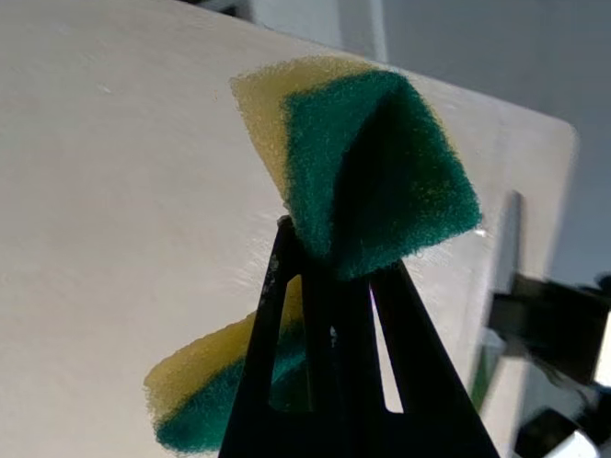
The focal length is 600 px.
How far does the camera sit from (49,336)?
273mm

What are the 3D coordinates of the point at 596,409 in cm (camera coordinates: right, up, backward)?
(18.0, -11.2, -37.7)

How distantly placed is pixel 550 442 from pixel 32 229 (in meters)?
0.324

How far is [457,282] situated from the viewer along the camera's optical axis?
0.365m

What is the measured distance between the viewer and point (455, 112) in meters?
0.351

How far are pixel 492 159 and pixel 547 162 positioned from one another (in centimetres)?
4.7

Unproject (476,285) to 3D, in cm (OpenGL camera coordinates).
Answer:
(10.3, -3.5, -37.0)

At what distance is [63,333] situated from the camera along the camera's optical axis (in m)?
0.276

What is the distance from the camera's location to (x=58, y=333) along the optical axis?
27.4 centimetres

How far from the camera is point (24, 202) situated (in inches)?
10.25

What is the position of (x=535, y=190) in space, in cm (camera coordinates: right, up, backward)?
(14.2, 2.3, -38.4)

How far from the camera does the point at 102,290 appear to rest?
0.927ft

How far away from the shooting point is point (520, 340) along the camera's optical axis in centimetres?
38.3

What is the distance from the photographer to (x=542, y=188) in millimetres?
387
